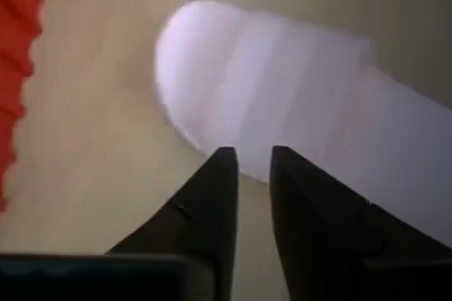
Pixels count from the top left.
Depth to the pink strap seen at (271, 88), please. around 9.7 in
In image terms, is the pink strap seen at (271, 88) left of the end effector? no
